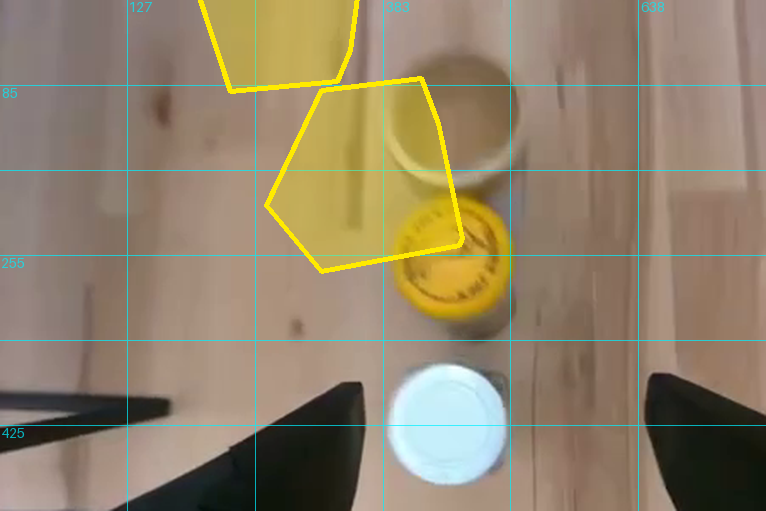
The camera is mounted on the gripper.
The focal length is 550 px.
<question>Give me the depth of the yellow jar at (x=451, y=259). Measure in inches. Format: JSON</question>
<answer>{"answer_in": 8}</answer>
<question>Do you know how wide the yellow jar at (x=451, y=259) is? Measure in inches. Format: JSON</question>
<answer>{"answer_in": 2}</answer>
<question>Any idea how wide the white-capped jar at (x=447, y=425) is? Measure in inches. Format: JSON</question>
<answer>{"answer_in": 2}</answer>
